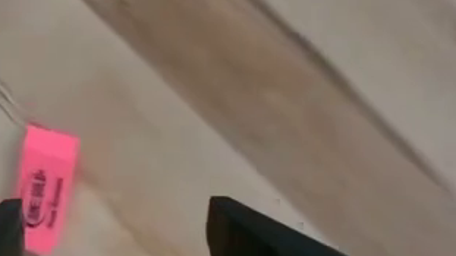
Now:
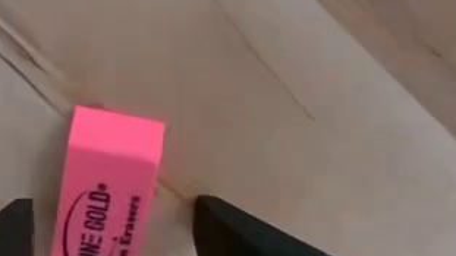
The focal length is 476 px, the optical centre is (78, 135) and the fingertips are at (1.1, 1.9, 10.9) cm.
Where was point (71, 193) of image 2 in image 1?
[24, 174]
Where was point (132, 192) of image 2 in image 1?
[59, 175]
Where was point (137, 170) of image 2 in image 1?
[62, 163]
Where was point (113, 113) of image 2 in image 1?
[49, 131]
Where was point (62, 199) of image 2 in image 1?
[20, 177]
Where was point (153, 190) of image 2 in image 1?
[71, 175]
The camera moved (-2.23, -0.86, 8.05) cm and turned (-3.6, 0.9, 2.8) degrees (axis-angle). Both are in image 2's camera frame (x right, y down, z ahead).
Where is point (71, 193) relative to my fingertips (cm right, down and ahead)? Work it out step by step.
In image 1: (24, 174)
Lens distortion: small
Corrected for the turn = (24, 174) rotated by (3.6, -0.9, -2.8) degrees = (18, 147)
Disparity in x = 18 - 71 = -53 px
Pixels from centre = 18 - 78 = -60 px
Depth = (focal length * move right - pixels from centre * move ahead) / disparity = (476 * (-2.23) - (-60) * 8.05) / (-53) = (-1061.48 - (-483)) / (-53) = -578.48 / (-53) = 10.9 cm
Right of the camera = (x - centre x) * depth / focal length = (71 - 78) * 10.9 / 476 = -0.2 cm
Down from the camera = (y - centre y) * depth / focal length = (193 - 135) * 10.9 / 476 = 1.3 cm
Offset = (right, down, depth) - fingertips = (-0.2, 1.3, 10.9) - (1.1, 1.9, 10.9) = (-1.3, -0.6, 0.0) cm
Between the fingers? yes
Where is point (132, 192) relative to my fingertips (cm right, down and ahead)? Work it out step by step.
In image 1: (59, 175)
Lens distortion: small
Corrected for the turn = (59, 175) rotated by (3.6, -0.9, -2.8) degrees = (53, 146)
Disparity in x = 53 - 132 = -79 px
Pixels from centre = 53 - 78 = -25 px
Depth = (focal length * move right - pixels from centre * move ahead) / disparity = (476 * (-2.23) - (-25) * 8.05) / (-79) = (-1061.48 - (-201.25)) / (-79) = -860.23 / (-79) = 10.9 cm
Right of the camera = (x - centre x) * depth / focal length = (132 - 78) * 10.9 / 476 = 1.2 cm
Down from the camera = (y - centre y) * depth / focal length = (192 - 135) * 10.9 / 476 = 1.3 cm
Offset = (right, down, depth) - fingertips = (1.2, 1.3, 10.9) - (1.1, 1.9, 10.9) = (0.1, -0.6, 0.0) cm
Between the fingers? yes
